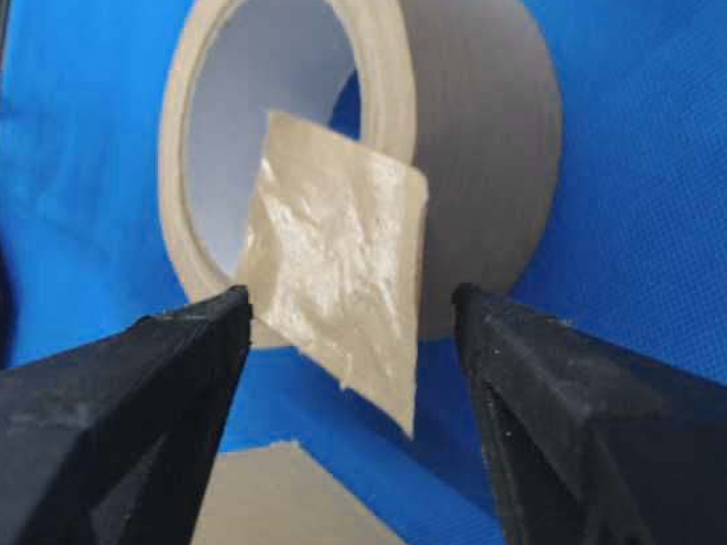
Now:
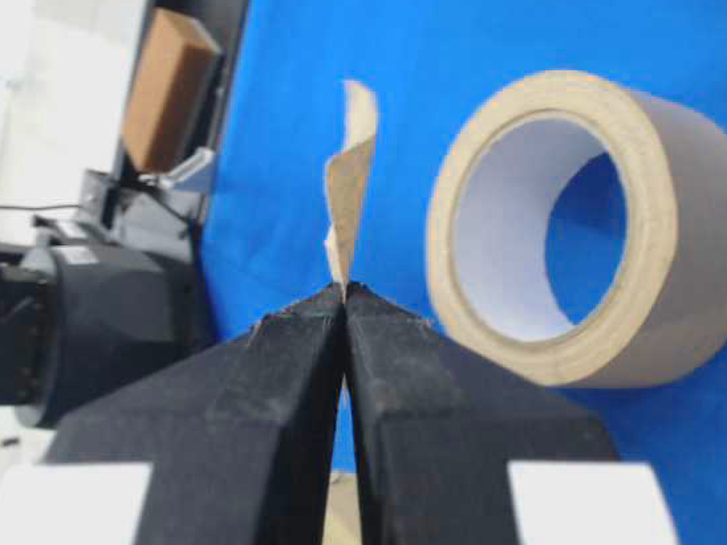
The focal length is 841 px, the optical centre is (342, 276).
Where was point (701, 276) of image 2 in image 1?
[460, 190]
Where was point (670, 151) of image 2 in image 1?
[412, 13]
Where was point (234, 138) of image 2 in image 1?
[16, 53]
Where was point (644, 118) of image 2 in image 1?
out of view
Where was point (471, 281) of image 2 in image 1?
[209, 210]
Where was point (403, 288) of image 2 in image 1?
hidden
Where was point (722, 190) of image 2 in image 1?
[493, 71]
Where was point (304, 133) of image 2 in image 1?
[83, 42]
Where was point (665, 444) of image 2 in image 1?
[449, 414]
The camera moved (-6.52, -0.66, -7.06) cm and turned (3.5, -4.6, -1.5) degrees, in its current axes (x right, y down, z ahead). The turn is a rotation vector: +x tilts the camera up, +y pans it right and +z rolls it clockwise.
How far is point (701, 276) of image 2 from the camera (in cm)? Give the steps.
Match in image 1: (460, 190)
Lens distortion: small
Without the rotation = (460, 190) rotated by (-3.5, 4.6, 1.5) degrees = (531, 245)
Disparity in x = 531 - 701 = -170 px
Pixels from centre = 531 - 342 = 189 px
Depth = (focal length * move right - pixels from centre * move ahead) / disparity = (841 * (-6.52) - 189 * (-7.06)) / (-170) = (-5483.32 - (-1334.34)) / (-170) = -4148.98 / (-170) = 24.4 cm
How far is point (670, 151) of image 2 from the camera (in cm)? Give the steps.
Match in image 1: (412, 13)
Lens distortion: small
Without the rotation = (412, 13) rotated by (-3.5, 4.6, 1.5) degrees = (485, 69)
Disparity in x = 485 - 670 = -185 px
Pixels from centre = 485 - 342 = 143 px
Depth = (focal length * move right - pixels from centre * move ahead) / disparity = (841 * (-6.52) - 143 * (-7.06)) / (-185) = (-5483.32 - (-1009.58)) / (-185) = -4473.74 / (-185) = 24.2 cm
